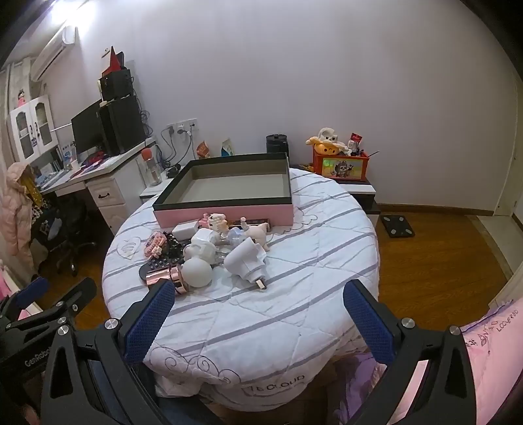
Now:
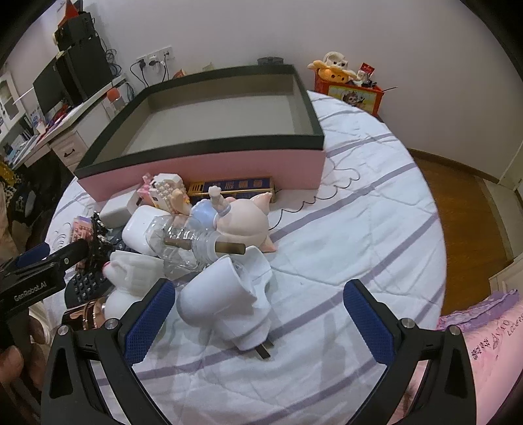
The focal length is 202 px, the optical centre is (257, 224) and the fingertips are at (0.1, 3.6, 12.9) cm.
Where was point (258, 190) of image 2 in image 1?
[262, 224]
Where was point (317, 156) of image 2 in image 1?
[290, 207]
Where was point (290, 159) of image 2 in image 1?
[277, 209]
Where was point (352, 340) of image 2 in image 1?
[306, 286]
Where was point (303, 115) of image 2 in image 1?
[288, 187]
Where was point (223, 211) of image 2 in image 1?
[245, 228]
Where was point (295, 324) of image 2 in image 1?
[277, 277]
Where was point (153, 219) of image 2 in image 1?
[210, 233]
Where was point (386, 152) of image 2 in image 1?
[338, 204]
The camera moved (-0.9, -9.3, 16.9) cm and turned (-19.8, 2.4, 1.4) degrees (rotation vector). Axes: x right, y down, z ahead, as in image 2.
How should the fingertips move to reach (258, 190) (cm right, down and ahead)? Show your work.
Match in image 1: (262, 224)
Lens distortion: small
With the camera's turn undone = (262, 224) rotated by (19.8, -2.4, -1.4) degrees = (253, 151)
Disparity in y = 151 - 190 = -39 px
Pixels from centre = 151 - 224 = -73 px
Depth = (focal length * move down - pixels from centre * move ahead) / disparity = (202 * (-9.3) - (-73) * 16.9) / (-39) = (-1878.6 - (-1233.7)) / (-39) = -644.9 / (-39) = 16.5 cm
Right of the camera = (x - centre x) * depth / focal length = (258 - 257) * 16.5 / 202 = 0.1 cm
Down from the camera = (y - centre y) * depth / focal length = (190 - 224) * 16.5 / 202 = -2.8 cm
From the fingertips = (right, down, depth) - fingertips = (0.1, -2.8, 16.5) - (0.1, 3.6, 12.9) = (0.0, -6.4, 3.6) cm
Is that point where the fingertips would close? no
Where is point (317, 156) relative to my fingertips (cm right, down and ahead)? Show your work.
Match in image 1: (290, 207)
Lens distortion: too large to triangulate
Estimated depth ~ 15.3 cm
Right of the camera ~ 4.8 cm
Down from the camera ~ -5.5 cm
From the fingertips = (right, down, depth) - fingertips = (4.8, -5.5, 15.3) - (0.1, 3.6, 12.9) = (4.7, -9.1, 2.4) cm
Is that point where the fingertips would close? no
